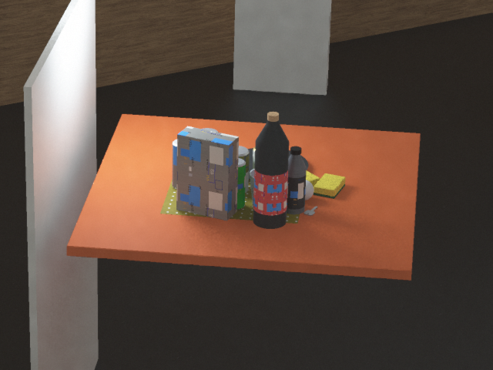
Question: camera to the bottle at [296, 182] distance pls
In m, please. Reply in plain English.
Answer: Roughly 5.18m.

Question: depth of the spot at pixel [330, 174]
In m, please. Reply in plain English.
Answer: It's roughly 5.39m from the lens.

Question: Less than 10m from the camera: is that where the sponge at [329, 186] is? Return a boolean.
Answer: true

